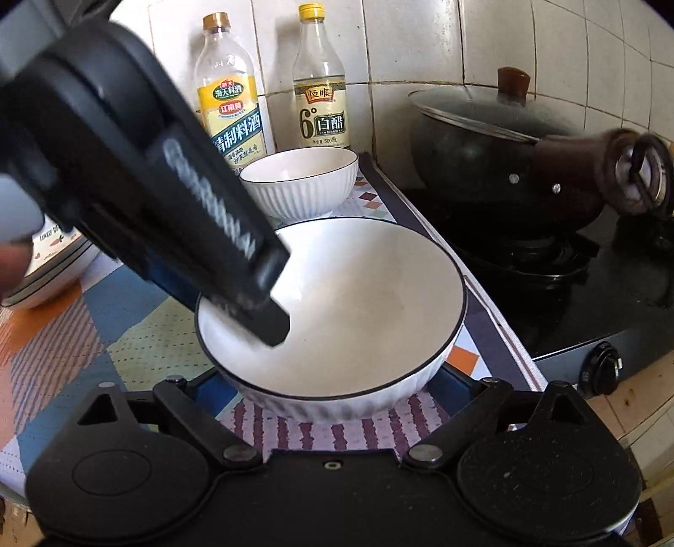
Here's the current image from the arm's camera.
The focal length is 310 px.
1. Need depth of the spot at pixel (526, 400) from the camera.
About 78mm.
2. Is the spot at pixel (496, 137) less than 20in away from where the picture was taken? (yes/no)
yes
